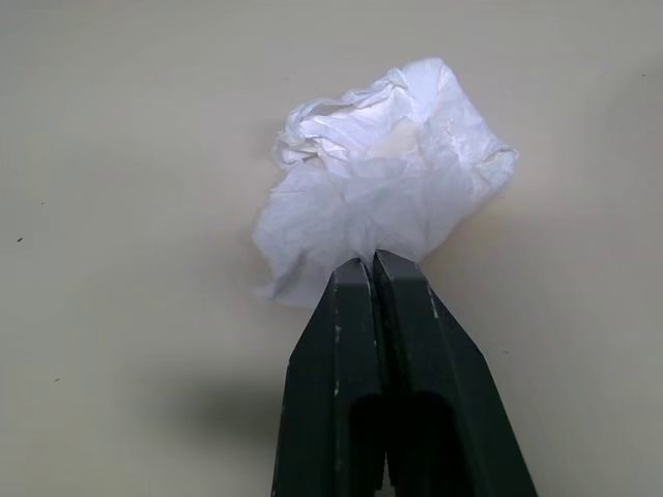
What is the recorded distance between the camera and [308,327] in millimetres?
70

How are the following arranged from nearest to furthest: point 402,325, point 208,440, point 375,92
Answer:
point 402,325 < point 208,440 < point 375,92

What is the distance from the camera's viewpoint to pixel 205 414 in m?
0.095

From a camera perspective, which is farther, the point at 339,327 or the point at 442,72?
the point at 442,72

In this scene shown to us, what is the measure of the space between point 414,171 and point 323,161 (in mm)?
25

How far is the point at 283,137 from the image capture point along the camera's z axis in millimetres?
120

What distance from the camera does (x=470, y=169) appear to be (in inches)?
4.42

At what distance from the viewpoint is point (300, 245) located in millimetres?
105

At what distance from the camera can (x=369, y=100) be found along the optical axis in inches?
4.69

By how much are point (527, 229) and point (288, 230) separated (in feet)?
0.213

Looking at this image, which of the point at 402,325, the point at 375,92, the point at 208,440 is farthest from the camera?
the point at 375,92

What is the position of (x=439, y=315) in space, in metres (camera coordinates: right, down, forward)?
(0.018, 0.011, 0.068)

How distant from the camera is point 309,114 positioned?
0.393ft

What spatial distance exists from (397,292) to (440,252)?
38 millimetres

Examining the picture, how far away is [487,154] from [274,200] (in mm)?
61

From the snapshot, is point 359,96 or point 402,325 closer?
point 402,325

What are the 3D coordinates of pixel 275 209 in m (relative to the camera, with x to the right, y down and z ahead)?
(-0.015, -0.011, 0.112)

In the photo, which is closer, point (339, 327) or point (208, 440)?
point (339, 327)

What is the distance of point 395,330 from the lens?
0.221ft

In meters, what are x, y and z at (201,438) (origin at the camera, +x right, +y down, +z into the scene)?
(-0.029, 0.043, 0.091)

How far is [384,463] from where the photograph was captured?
2.55 inches

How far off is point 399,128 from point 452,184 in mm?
23

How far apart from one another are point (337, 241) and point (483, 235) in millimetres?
40
